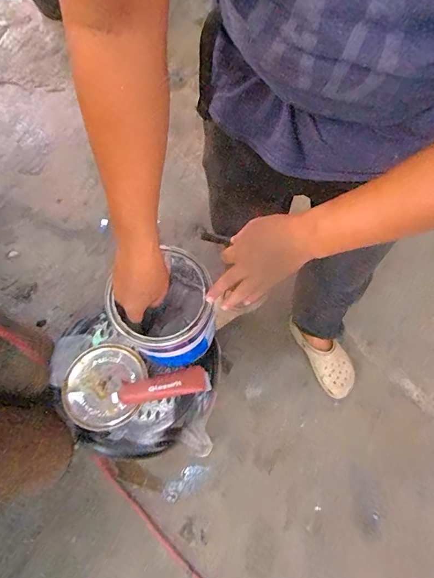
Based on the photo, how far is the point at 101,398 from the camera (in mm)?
715

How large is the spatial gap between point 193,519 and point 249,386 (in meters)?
0.391

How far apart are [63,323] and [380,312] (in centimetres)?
107.5

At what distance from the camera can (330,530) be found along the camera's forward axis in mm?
1073

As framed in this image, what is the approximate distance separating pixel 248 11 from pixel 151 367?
0.608 meters

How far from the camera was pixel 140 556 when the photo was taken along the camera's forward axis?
1077 mm

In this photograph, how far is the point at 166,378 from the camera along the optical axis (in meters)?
0.716

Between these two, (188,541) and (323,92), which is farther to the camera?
(188,541)

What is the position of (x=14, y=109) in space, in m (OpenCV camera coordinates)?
(-0.861, -0.764, 1.573)

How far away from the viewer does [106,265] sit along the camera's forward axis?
1312 millimetres

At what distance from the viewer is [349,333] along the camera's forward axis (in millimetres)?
1247

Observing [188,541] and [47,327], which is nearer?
[188,541]

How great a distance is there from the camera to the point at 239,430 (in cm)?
114.9

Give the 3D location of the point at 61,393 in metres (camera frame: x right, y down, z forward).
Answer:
(-0.291, 0.196, 0.716)

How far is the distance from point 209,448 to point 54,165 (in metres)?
1.191

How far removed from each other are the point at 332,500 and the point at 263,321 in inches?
21.79

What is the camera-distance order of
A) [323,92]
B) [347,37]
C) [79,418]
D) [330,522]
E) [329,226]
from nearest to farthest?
[347,37]
[323,92]
[329,226]
[79,418]
[330,522]

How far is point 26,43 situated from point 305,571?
7.675ft

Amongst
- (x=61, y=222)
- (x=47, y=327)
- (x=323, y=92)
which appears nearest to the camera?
(x=323, y=92)

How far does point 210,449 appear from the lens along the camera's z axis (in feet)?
3.652

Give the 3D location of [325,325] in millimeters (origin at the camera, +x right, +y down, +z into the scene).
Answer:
(296, 99, 1010)

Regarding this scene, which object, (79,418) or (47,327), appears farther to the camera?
(47,327)

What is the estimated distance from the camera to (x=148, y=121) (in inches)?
15.37
